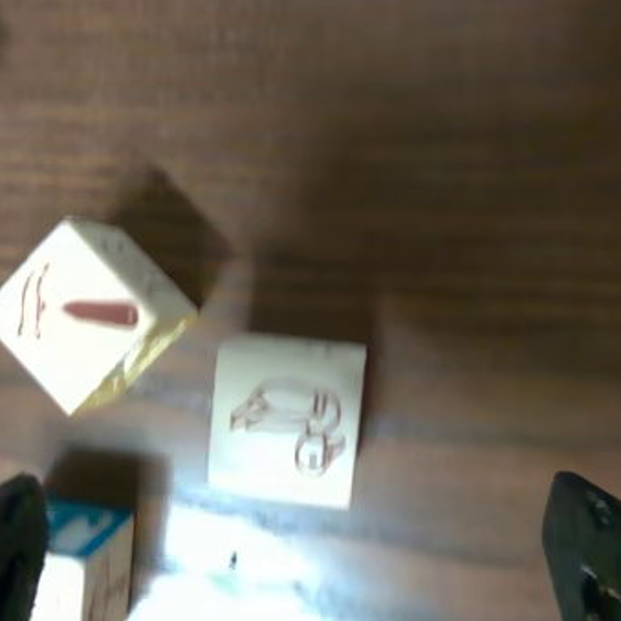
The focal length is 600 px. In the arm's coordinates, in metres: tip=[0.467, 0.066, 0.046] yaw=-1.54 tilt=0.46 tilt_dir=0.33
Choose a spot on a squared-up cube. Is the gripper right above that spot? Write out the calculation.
Squared-up cube: at (288, 424)
Spot straight below the gripper: (304, 482)
Offset right in the picture ≈ -0.003 m
Offset up in the picture ≈ 0.012 m
Picture right, in the arm's axes = (cos(yaw), sin(yaw)) = (cos(-1.54), sin(-1.54)) = (0.031, -1.000)
Picture up, in the arm's axes = (-sin(yaw), cos(yaw)) = (1.000, 0.031)
Move = offset right × picture right + offset up × picture up = -0.003 × (0.031, -1.000) + 0.012 × (1.000, 0.031) = (0.012, 0.003) m
New position = tip + move = (0.467, 0.066) + (0.012, 0.003) = (0.479, 0.069) m
Length of the move = √(0.012² + 0.003²) = 0.012 m
Lined up (within 0.02 m)? 0.012 < 0.02, so yes
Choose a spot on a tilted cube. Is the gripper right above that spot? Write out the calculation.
Tilted cube: at (90, 314)
Spot straight below the gripper: (304, 482)
Offset right in the picture ≈ -0.046 m
Offset up in the picture ≈ 0.034 m
Picture right, in the arm's axes = (cos(yaw), sin(yaw)) = (cos(-1.54), sin(-1.54)) = (0.031, -1.000)
Picture up, in the arm's axes = (-sin(yaw), cos(yaw)) = (1.000, 0.031)
Move = offset right × picture right + offset up × picture up = -0.046 × (0.031, -1.000) + 0.034 × (1.000, 0.031) = (0.033, 0.047) m
New position = tip + move = (0.467, 0.066) + (0.033, 0.047) = (0.500, 0.113) m
Length of the move = √(0.033² + 0.047²) = 0.057 m
Lined up (within 0.02 m)? 0.057 ≥ 0.02, so no
